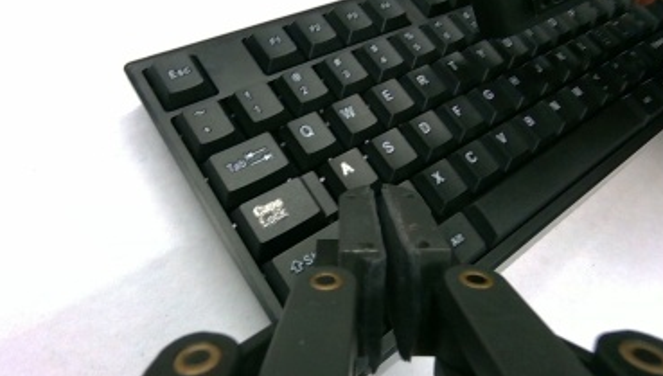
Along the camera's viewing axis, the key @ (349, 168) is 5 in out.
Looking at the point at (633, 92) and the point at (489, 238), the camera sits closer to the point at (489, 238).
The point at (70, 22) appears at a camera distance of 6 in.
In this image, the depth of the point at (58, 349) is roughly 4 in.
